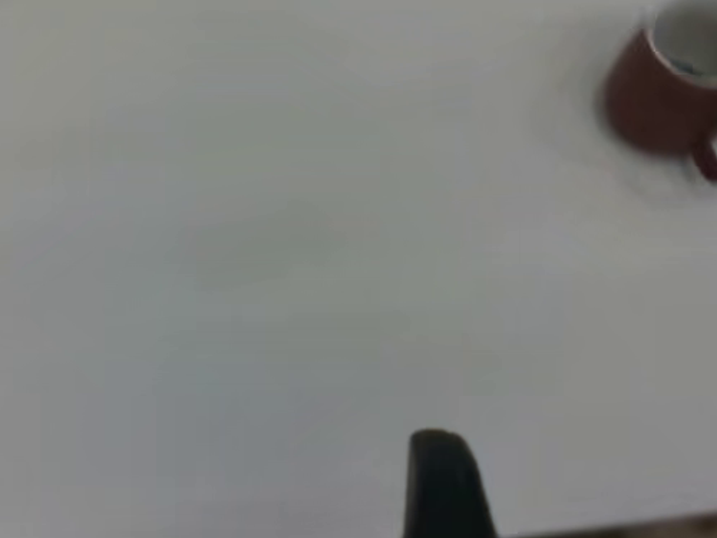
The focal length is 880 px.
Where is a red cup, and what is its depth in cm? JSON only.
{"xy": [676, 91], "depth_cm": 55.8}
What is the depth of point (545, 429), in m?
0.570
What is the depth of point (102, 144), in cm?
66.3
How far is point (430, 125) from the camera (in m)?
0.657
